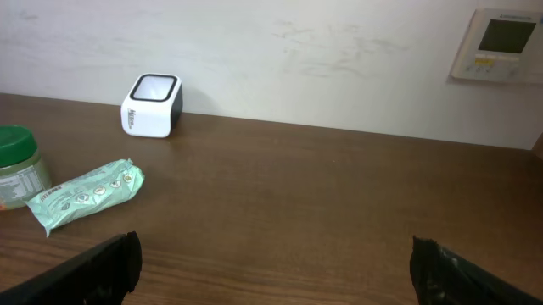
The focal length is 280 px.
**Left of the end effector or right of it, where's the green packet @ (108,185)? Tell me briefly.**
Easy: left.

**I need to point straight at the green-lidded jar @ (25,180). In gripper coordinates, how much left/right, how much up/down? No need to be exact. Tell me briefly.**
You'd move 0.29 metres to the left and 0.09 metres down.

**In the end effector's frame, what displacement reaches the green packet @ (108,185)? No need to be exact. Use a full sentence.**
The gripper should go 0.20 metres to the left, 0.11 metres down and 0.21 metres forward.

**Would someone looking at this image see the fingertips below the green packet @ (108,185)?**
Yes.

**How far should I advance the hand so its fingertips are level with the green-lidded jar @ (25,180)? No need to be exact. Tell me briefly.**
About 0.20 metres, forward only.

